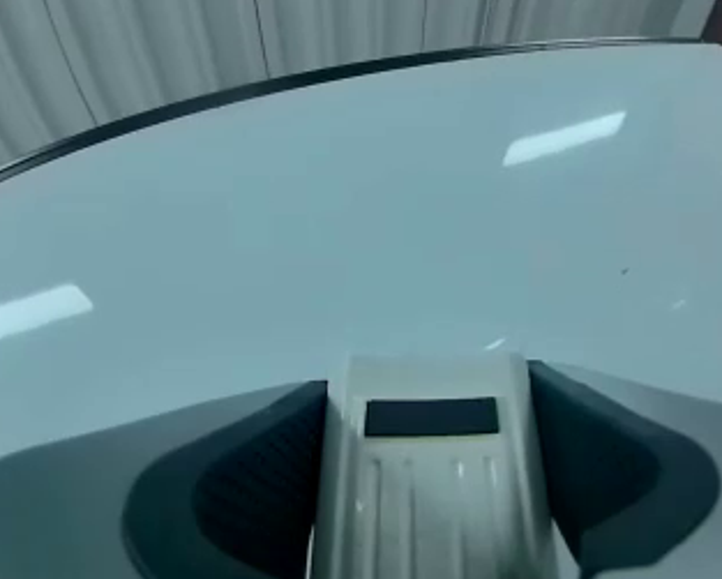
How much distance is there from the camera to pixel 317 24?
110.0 cm

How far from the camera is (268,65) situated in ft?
3.875

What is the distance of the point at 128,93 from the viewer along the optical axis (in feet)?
3.519

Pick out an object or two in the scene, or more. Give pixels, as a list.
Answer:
- whiteboard (374, 199)
- eraser (437, 545)

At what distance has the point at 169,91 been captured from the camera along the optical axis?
112.8 centimetres

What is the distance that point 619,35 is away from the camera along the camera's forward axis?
4.966ft

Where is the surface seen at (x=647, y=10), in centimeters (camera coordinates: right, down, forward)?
(193.4, -184.5, 137.3)

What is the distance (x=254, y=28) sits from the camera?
1044 millimetres

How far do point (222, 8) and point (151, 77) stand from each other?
1.210 feet

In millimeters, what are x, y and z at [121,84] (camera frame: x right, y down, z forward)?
(-916, -692, 1033)

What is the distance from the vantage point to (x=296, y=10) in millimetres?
1032

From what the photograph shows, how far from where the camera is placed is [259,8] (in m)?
0.981

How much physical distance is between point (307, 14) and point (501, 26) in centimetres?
100.2
